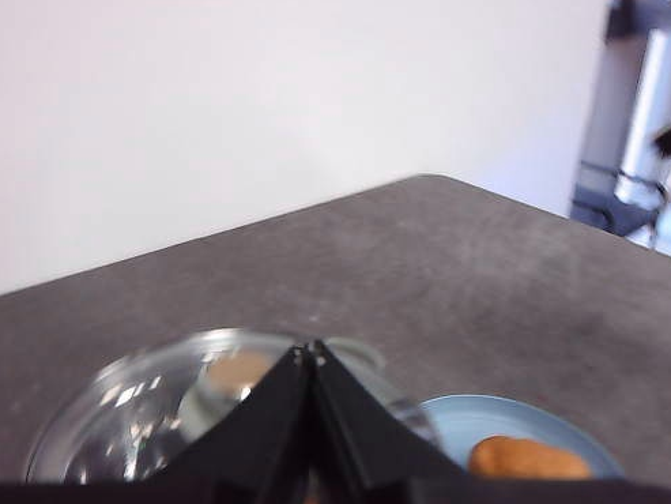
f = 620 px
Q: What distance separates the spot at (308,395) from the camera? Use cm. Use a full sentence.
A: The distance between the lens and the spot at (308,395) is 11.1 cm.
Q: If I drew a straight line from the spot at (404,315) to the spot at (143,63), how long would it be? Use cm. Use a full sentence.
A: The spot at (404,315) and the spot at (143,63) are 46.3 cm apart.
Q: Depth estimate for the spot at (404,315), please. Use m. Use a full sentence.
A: Relative to the camera, the spot at (404,315) sits at a depth of 0.778 m.
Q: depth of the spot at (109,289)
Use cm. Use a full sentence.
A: The spot at (109,289) is at a depth of 79.1 cm.
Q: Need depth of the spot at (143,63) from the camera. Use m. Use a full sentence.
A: The z-distance from the camera to the spot at (143,63) is 0.781 m.
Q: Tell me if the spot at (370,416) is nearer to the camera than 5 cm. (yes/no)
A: no
